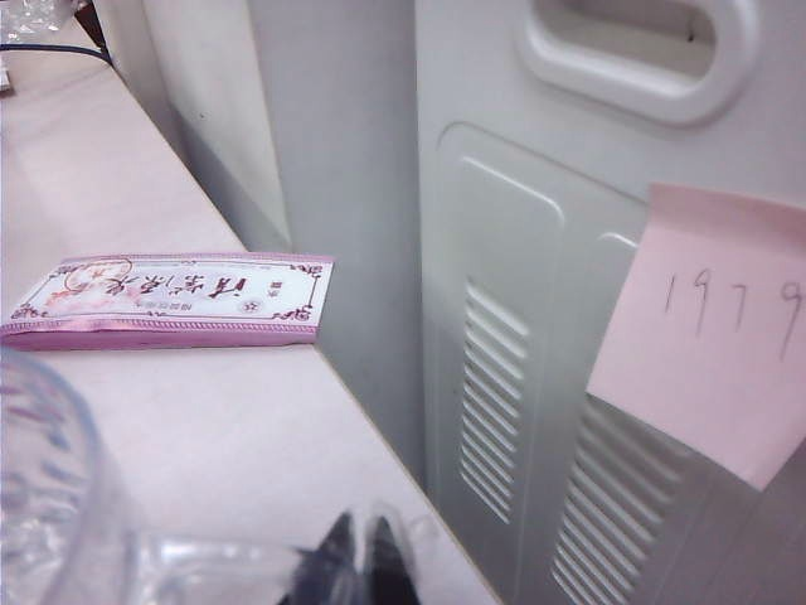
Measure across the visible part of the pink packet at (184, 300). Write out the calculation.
True size: about 13.3 cm
Endpoints: (18, 304), (326, 298)
Size in the image = sqrt((326 - 18)^2 + (304 - 298)^2) = 308 px
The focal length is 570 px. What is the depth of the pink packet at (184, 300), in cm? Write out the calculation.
Distance = focal length * true size / size in the image = 570 * 13.3 / 308 = 24.6 cm
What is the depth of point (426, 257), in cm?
33.6
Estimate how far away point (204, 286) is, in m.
0.255
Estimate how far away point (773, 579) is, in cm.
20.6
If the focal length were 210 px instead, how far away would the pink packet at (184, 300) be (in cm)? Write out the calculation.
Distance = focal length * true size / size in the image = 210 * 13.3 / 308 = 9.1 cm
